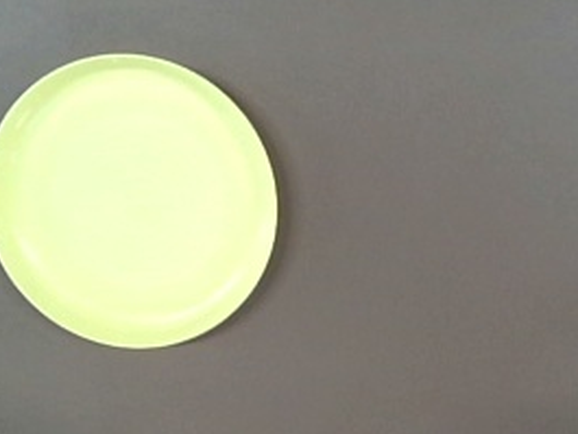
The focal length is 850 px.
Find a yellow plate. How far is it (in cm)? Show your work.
Location: (129, 193)
Opposite edges: (129, 55), (129, 345)
Span in pixels = 345 - 55 = 290 px
Real span ≈ 18.5 cm
Depth = focal length × real span / span in pixels = 850 × 18.5 / 290 = 54.2 cm
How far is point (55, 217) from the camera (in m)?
0.549
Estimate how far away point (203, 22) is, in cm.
51.9
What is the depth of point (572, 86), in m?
0.528
